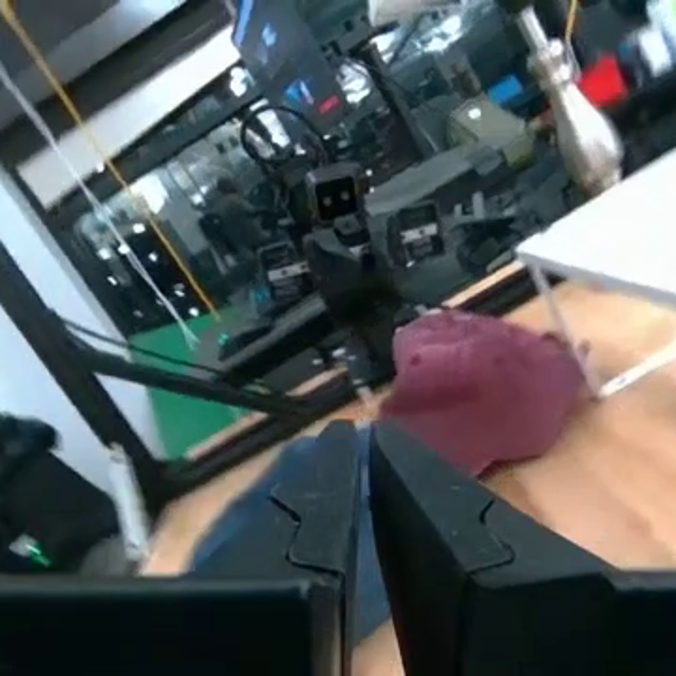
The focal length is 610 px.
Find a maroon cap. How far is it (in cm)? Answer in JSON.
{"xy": [491, 378], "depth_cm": 45.5}
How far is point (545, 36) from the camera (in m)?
0.605
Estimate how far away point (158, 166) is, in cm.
383.3
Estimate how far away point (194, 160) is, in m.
3.850
